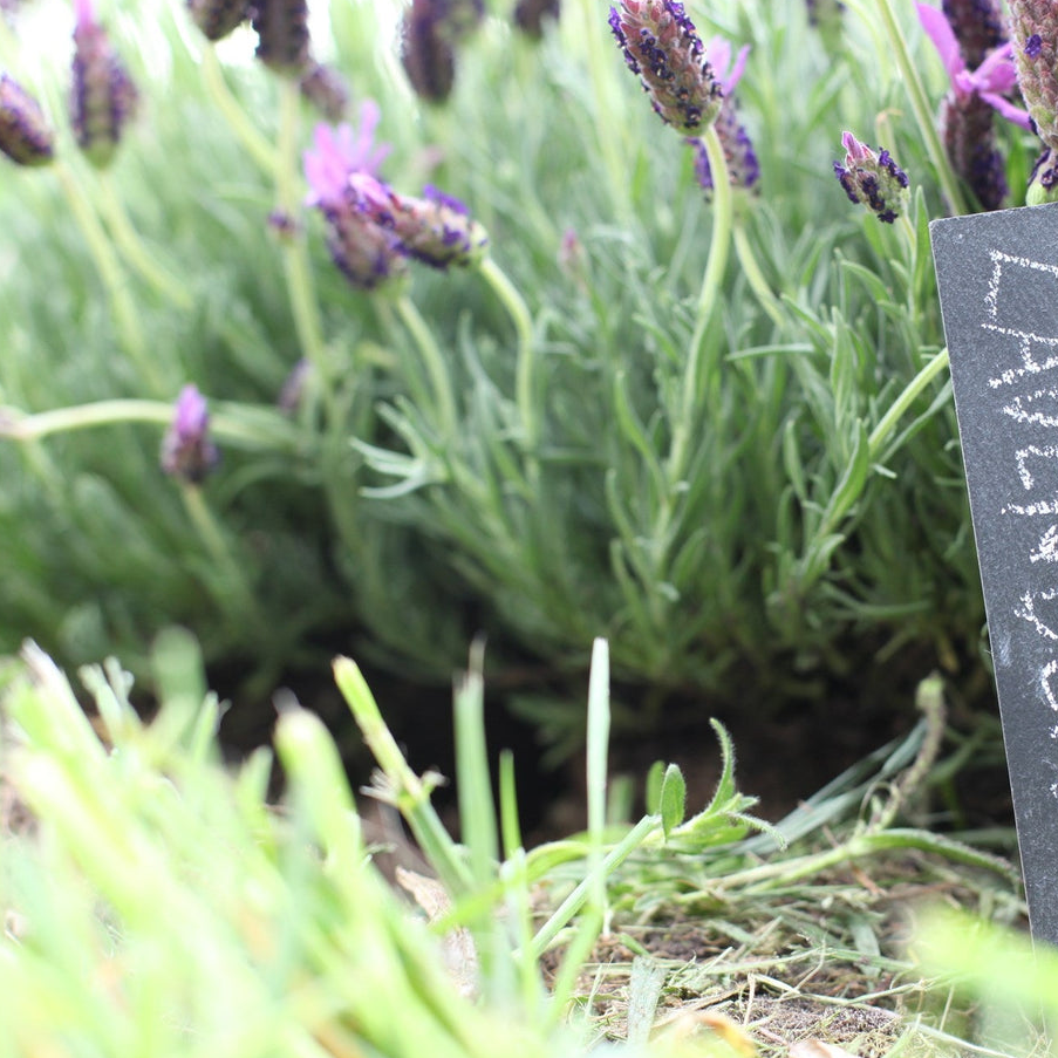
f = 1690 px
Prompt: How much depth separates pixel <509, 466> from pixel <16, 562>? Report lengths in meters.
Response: 0.077 m

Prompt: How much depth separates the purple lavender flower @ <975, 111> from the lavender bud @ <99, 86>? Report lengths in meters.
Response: 0.074 m

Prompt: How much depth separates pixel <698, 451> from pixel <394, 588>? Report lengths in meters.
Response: 0.071 m

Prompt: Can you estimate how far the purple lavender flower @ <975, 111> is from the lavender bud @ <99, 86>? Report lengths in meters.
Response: 0.175 m

